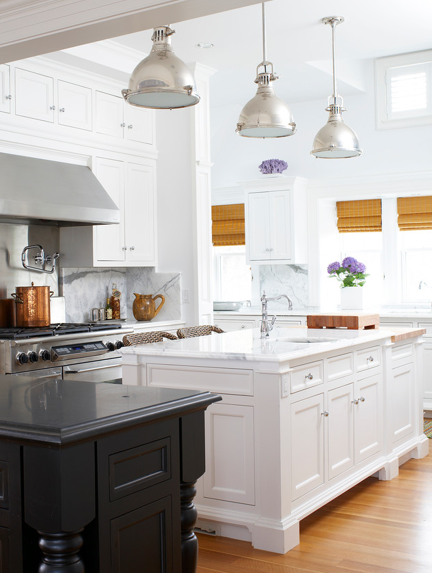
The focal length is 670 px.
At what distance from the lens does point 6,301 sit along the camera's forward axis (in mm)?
4878

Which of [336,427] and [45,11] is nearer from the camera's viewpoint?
[45,11]

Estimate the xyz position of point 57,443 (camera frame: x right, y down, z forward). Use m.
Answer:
(-0.34, 0.34, 1.44)

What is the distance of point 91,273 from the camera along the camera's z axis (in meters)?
5.66

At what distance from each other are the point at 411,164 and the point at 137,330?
3.25 metres

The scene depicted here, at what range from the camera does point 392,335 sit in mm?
4384

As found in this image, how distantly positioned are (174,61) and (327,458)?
216 centimetres

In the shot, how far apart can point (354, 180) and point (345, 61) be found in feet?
3.83

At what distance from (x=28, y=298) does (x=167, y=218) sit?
61.5 inches

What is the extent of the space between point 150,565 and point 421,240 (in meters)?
5.71

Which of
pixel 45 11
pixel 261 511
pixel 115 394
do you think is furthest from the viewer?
pixel 261 511

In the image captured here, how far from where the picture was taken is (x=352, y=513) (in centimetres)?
371

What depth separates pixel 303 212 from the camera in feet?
23.2

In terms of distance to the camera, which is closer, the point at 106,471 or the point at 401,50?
the point at 106,471

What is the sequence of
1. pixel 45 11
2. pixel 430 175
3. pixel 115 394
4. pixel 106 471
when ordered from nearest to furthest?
pixel 106 471 < pixel 115 394 < pixel 45 11 < pixel 430 175

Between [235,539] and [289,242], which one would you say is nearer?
[235,539]

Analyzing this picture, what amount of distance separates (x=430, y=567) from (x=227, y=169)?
17.8 feet

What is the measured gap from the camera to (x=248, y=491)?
129 inches

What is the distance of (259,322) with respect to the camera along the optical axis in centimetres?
690

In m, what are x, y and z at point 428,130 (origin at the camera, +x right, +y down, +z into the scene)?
(2.05, -1.50, 6.54)

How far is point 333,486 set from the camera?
3.65 metres

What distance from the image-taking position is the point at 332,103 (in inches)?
175

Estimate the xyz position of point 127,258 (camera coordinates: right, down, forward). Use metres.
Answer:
(-0.73, -0.23, 5.51)
